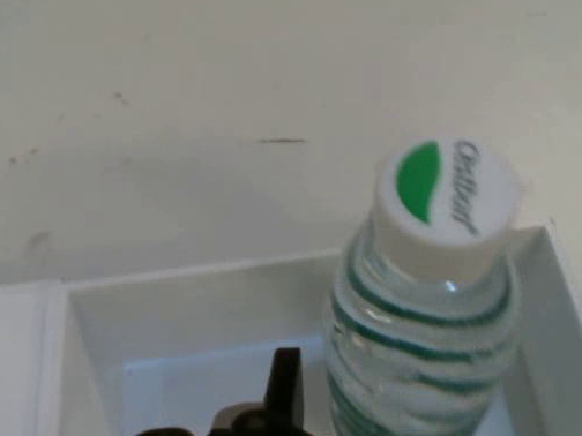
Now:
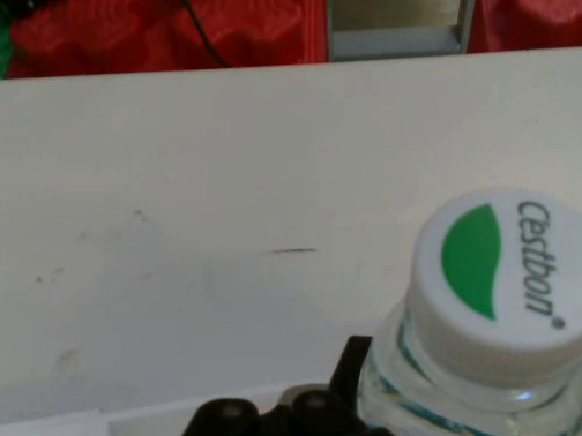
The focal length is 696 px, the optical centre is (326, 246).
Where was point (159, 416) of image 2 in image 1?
[123, 287]
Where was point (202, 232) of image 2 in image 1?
[184, 119]
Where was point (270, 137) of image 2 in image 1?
[261, 23]
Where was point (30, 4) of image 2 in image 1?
out of view
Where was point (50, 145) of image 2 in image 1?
[27, 24]
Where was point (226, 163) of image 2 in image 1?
[213, 48]
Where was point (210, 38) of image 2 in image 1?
out of view
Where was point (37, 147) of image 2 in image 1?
[14, 25]
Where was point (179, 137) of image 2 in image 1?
[164, 20]
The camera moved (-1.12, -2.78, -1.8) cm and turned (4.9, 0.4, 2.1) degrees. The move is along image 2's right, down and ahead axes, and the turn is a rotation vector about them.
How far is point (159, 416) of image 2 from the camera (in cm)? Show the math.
Same point in image 1: (123, 287)
Lens distortion: small
Corrected for the turn = (123, 287) rotated by (-4.9, -0.4, -2.1) degrees = (119, 355)
Disparity in y = 355 - 416 = -61 px
Pixels from centre = 355 - 246 = 109 px
Depth = (focal length * move down - pixels from centre * move ahead) / disparity = (696 * (-2.78) - 109 * (-1.8)) / (-61) = (-1934.88 - (-196.2)) / (-61) = -1738.68 / (-61) = 28.5 cm
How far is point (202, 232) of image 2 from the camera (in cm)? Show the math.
Same point in image 1: (184, 119)
Lens distortion: small
Corrected for the turn = (184, 119) rotated by (-4.9, -0.4, -2.1) degrees = (177, 185)
Disparity in y = 185 - 232 = -47 px
Pixels from centre = 185 - 246 = -61 px
Depth = (focal length * move down - pixels from centre * move ahead) / disparity = (696 * (-2.78) - (-61) * (-1.8)) / (-47) = (-1934.88 - 109.8) / (-47) = -2044.68 / (-47) = 43.5 cm
